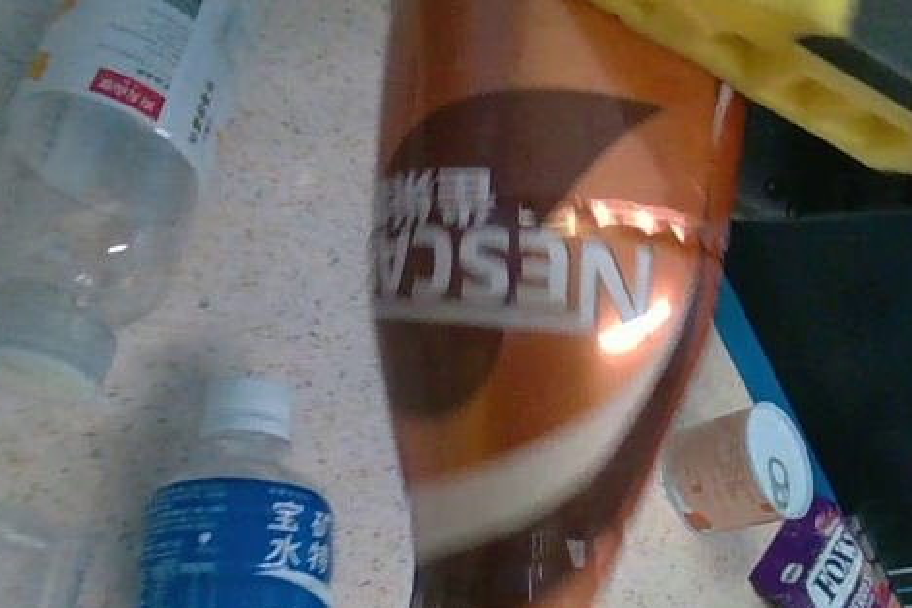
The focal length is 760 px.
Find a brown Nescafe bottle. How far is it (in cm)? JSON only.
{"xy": [525, 341], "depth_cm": 10.4}
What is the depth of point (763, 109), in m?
0.16
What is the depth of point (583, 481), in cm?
11.1
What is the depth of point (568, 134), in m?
0.10
